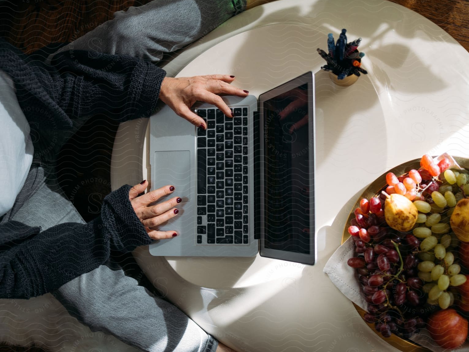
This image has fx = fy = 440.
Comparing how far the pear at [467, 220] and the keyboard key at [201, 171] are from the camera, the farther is the keyboard key.
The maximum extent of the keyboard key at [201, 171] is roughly 9 cm.
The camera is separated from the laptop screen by 81 cm.
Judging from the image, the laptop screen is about 32 cm long.
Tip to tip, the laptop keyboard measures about 26 cm.
